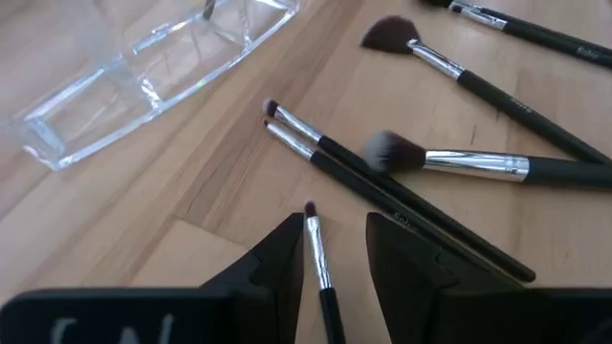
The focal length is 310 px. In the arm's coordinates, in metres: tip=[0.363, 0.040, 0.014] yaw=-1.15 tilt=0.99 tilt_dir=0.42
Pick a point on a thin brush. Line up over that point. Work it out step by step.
Thin brush: pixel (317, 253)
Going straight down, the gripper lands at: (333, 252)
Error right in the picture ≈ -0.006 m
Error up in the picture ≈ -0.002 m
Picture right, in the arm's axes = (cos(yaw), sin(yaw)) = (cos(-1.15), sin(-1.15)) = (0.408, -0.913)
Picture up, in the arm's axes = (-sin(yaw), cos(yaw)) = (0.913, 0.408)
Move = error right × picture right + error up × picture up = -0.006 × (0.408, -0.913) + (-0.002) × (0.913, 0.408) = (-0.004, 0.005) m
Goal = tip + move = (0.363, 0.040) + (-0.004, 0.005) = (0.359, 0.045) m
Length of the move = √((-0.004)² + 0.005²) = 0.006 m
Lined up to begin with (within 0.02 m)? 0.006 < 0.02, so yes
